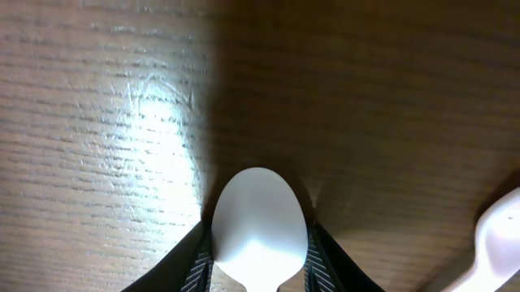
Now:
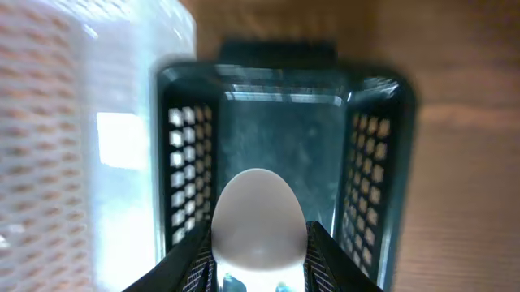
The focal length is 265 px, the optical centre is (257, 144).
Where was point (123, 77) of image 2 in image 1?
out of view
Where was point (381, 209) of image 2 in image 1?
moved
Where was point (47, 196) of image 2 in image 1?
out of view
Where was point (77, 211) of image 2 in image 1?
out of view
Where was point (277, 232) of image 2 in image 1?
moved
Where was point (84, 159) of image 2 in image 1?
out of view
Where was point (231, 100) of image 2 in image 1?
out of view
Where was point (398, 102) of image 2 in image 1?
moved
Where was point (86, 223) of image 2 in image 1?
out of view
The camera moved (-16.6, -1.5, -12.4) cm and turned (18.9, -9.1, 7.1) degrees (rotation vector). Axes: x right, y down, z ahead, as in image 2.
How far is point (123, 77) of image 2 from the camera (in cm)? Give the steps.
Match in image 1: out of view, so can't triangulate
Depth: about 21.7 cm
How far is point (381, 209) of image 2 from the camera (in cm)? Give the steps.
Match in image 1: it moved, so can't triangulate
Depth: about 13.2 cm
